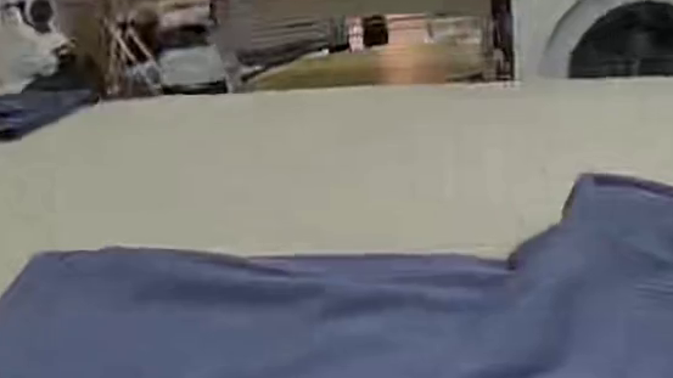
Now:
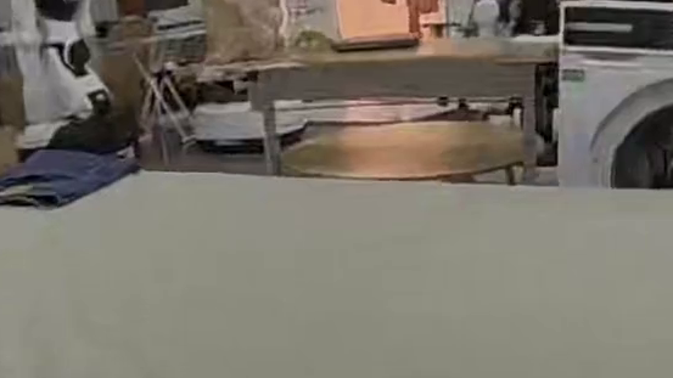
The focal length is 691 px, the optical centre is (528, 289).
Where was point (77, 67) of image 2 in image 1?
[39, 24]
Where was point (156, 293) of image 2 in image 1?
[107, 197]
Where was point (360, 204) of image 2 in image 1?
[313, 110]
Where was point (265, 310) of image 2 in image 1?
[210, 200]
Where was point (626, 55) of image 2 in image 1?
out of view
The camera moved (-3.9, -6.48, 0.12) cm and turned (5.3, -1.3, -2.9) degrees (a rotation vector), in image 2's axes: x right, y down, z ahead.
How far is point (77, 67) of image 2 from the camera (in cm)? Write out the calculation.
Same point in image 1: (39, 24)
Lens distortion: too large to triangulate
Depth by eye: about 320.4 cm
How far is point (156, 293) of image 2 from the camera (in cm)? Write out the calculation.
Same point in image 1: (107, 197)
Lens distortion: too large to triangulate
Depth by eye: about 67.5 cm
